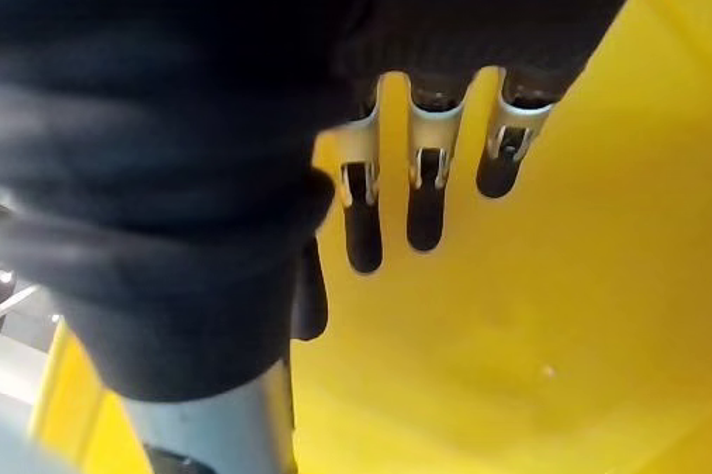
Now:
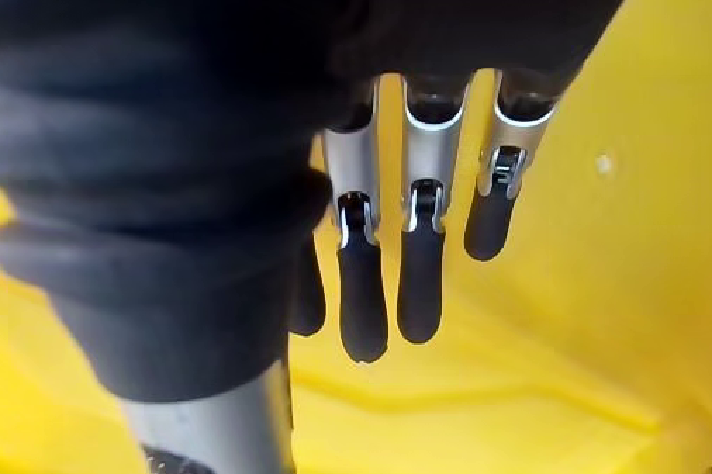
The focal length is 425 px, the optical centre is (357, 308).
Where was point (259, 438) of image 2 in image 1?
on the gripper
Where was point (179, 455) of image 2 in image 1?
on the gripper
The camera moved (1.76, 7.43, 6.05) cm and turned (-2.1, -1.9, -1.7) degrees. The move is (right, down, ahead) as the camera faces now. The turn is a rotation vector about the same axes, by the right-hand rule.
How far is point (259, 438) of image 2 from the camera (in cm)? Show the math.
In image 1: it moves with the camera, so can't triangulate
Estimated depth ≈ 6.8 cm
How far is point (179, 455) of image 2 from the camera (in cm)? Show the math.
In image 1: it moves with the camera, so can't triangulate
Estimated depth ≈ 6.4 cm
